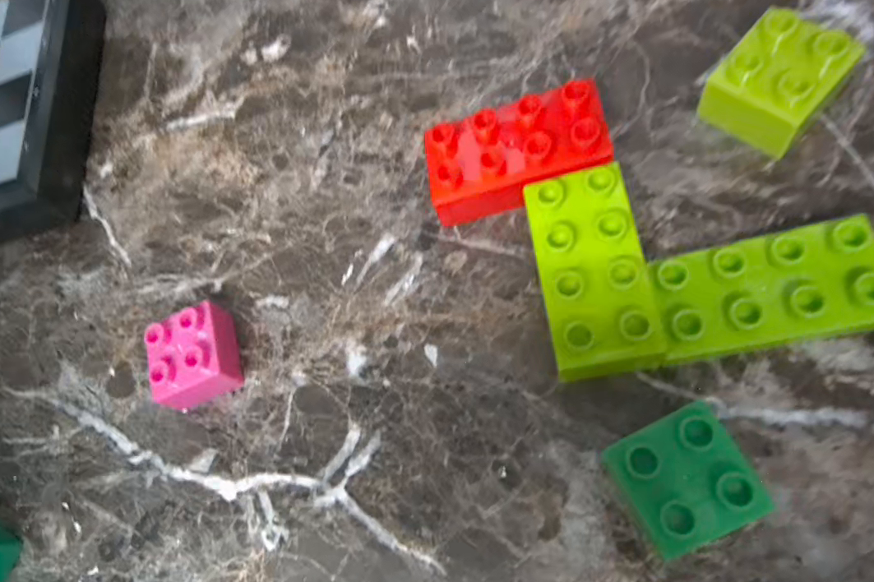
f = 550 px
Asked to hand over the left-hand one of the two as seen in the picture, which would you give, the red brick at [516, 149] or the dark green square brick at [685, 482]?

the red brick

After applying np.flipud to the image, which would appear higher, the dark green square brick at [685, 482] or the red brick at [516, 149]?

the dark green square brick

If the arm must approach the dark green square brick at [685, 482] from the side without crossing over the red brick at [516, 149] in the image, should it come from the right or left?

right

